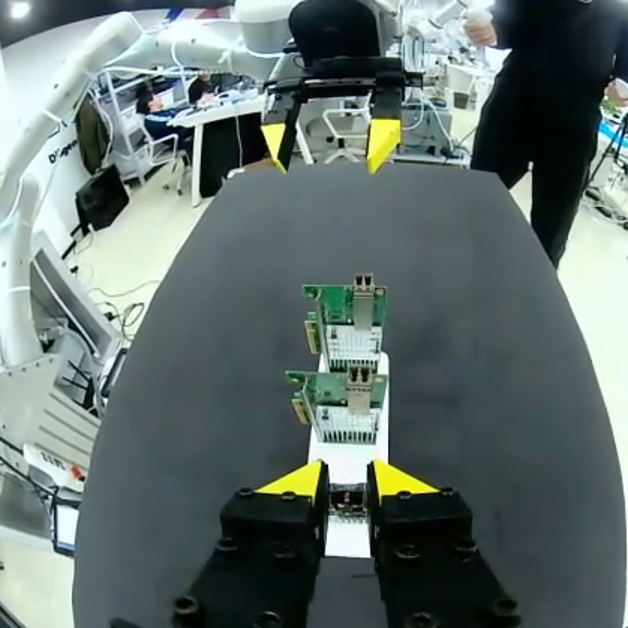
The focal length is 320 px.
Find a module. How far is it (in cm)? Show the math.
Pixel: (343, 328)
Edge pixels: (305, 322), (384, 322)
Span in pixels = 384 - 305 = 79 px
Physical span: about 6.8 cm
Depth = focal length * physical span / span in pixels = 320 * 6.8 / 79 = 27.5 cm
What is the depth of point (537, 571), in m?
0.22
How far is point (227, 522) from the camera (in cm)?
7.6
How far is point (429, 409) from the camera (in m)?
0.33
